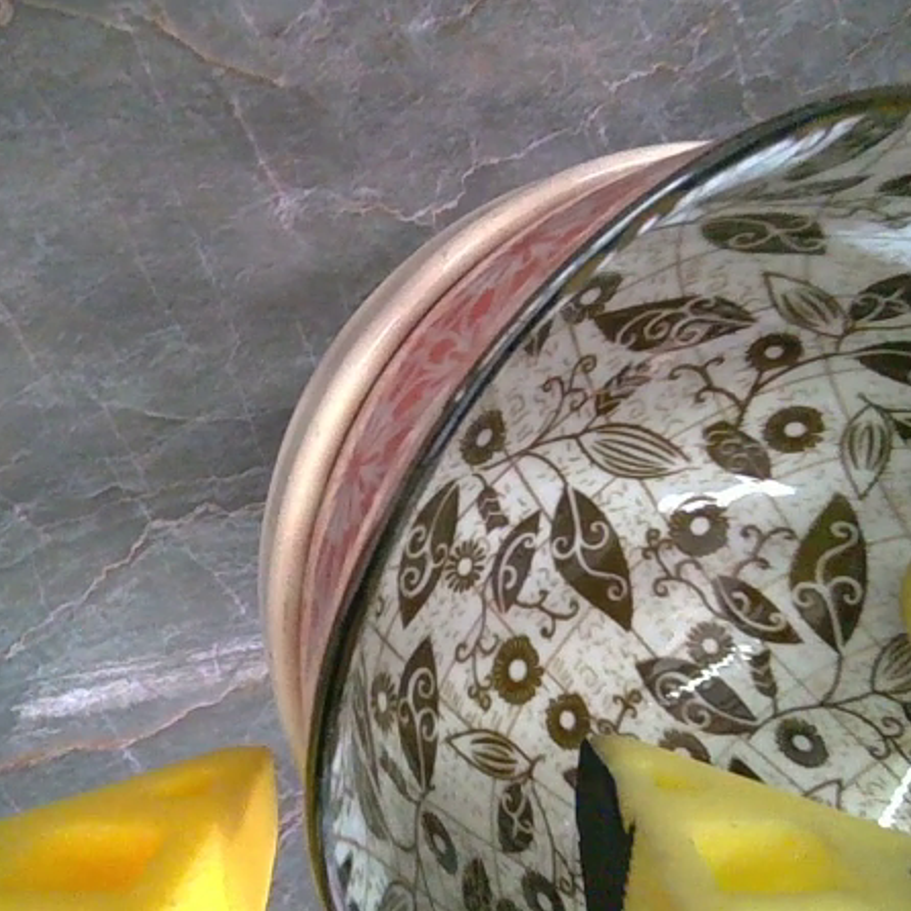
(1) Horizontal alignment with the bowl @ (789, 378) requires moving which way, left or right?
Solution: Right.
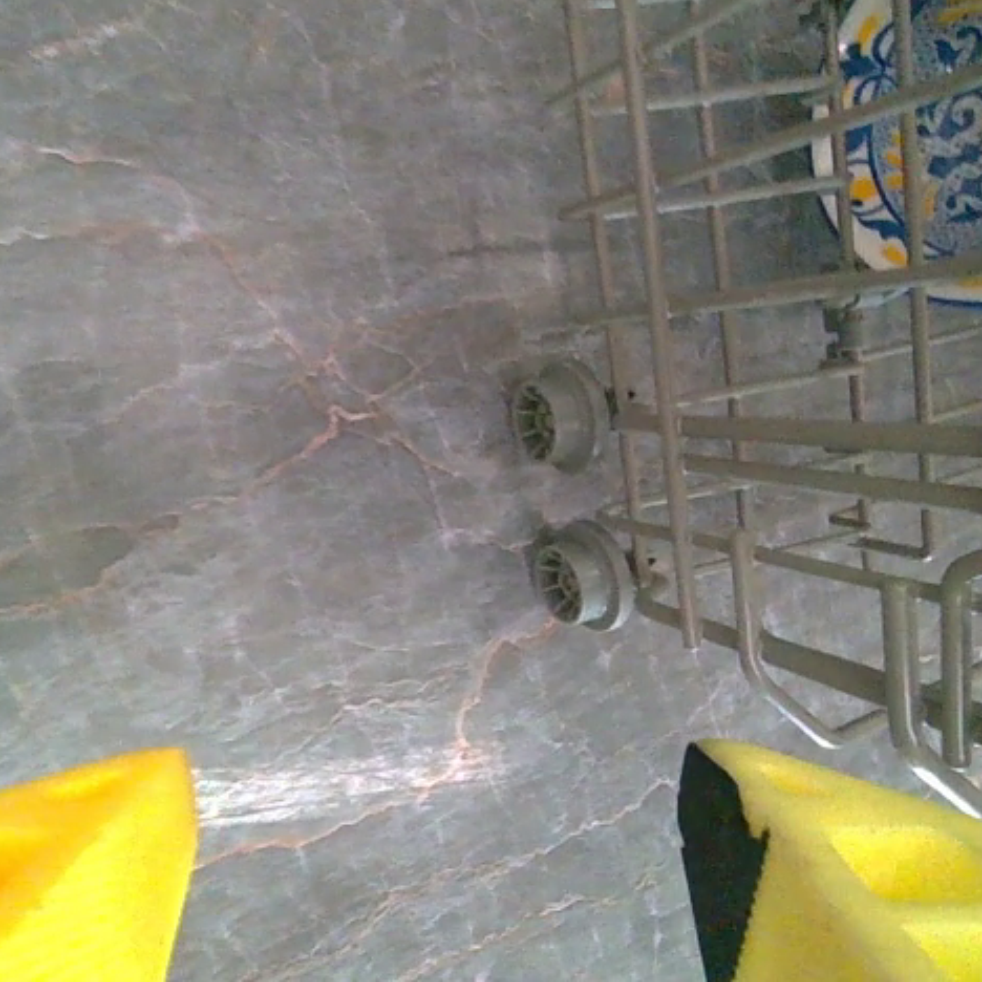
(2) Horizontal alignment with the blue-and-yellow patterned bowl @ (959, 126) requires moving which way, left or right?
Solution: Right.
